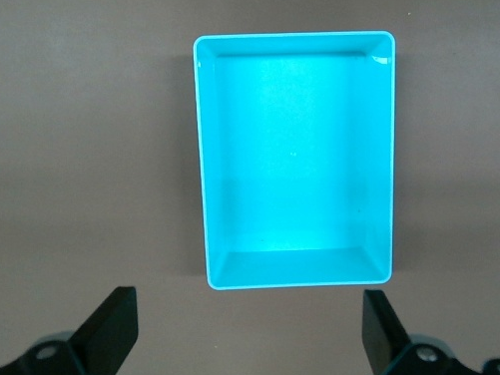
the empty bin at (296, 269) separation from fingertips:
373mm
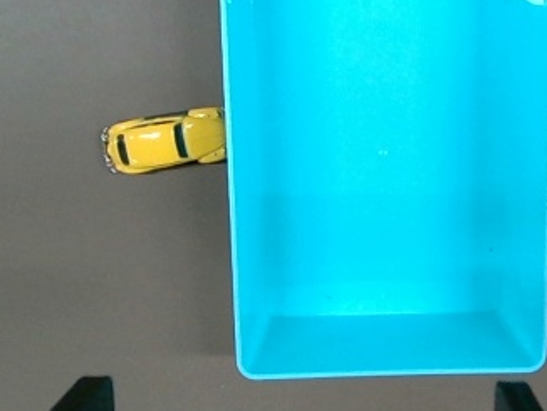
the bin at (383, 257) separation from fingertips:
418mm
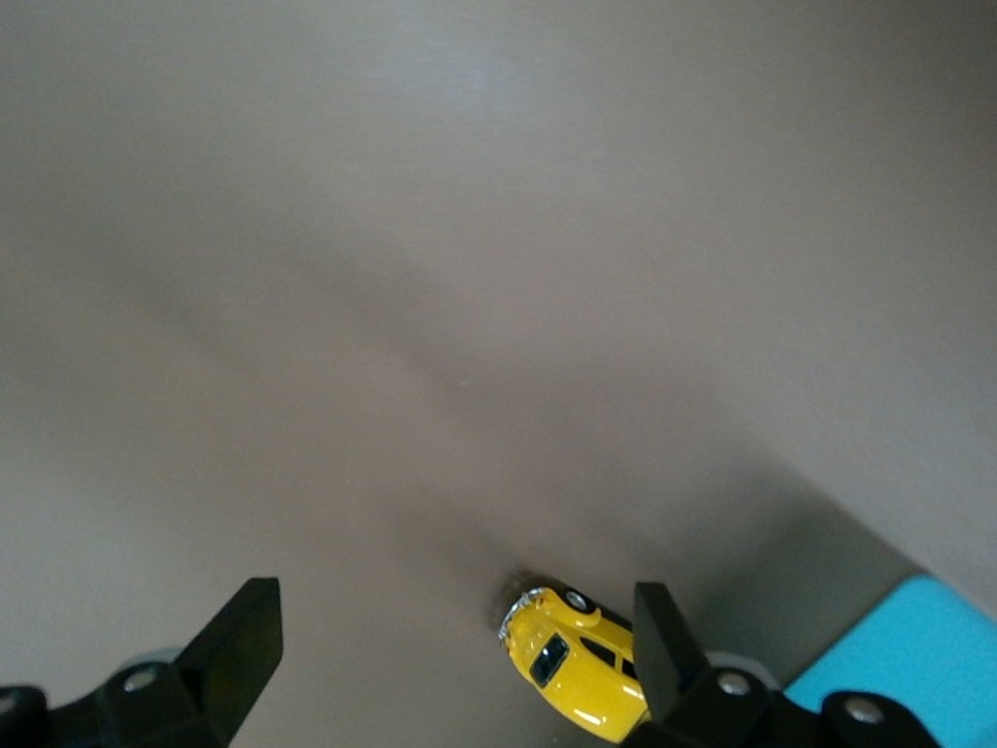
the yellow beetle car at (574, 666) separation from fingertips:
130mm
